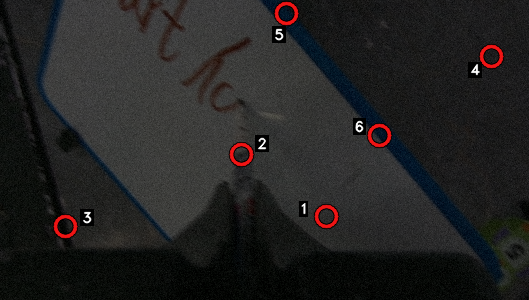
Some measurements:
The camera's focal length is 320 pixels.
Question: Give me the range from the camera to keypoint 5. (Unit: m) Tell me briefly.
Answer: The camera is 0.151 m from keypoint 5.

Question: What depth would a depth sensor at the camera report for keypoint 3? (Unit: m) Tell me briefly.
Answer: It's roughly 0.298 m from the lens.

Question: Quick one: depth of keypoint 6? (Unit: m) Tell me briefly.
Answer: It's 0.156 m away.

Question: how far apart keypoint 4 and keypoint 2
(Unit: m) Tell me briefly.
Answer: Close to 0.309 m.

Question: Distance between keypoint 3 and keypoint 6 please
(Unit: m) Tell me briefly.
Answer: I'd say 0.297 m.

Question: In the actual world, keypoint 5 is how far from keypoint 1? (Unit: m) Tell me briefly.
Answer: That's roughly 0.113 m.

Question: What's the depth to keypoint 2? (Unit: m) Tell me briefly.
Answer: Somewhere near 0.147 m.

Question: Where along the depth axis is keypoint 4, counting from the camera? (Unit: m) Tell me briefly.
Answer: 0.324 m or so.

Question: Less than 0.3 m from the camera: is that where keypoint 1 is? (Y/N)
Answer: Y

